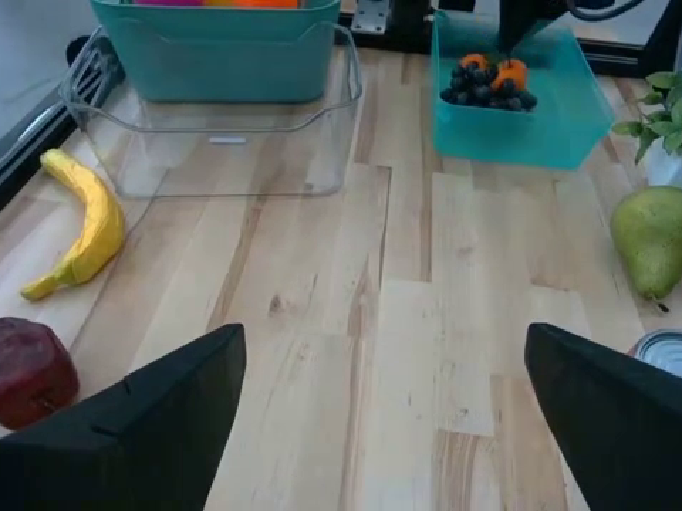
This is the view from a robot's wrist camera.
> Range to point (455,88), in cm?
Roughly 54 cm
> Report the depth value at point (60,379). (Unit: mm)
Roughly 293 mm
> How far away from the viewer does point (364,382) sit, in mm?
Roughly 336 mm
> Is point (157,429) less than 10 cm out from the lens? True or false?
True
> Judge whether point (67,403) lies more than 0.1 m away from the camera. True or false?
True
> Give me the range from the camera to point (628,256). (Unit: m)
Roughly 0.40 m
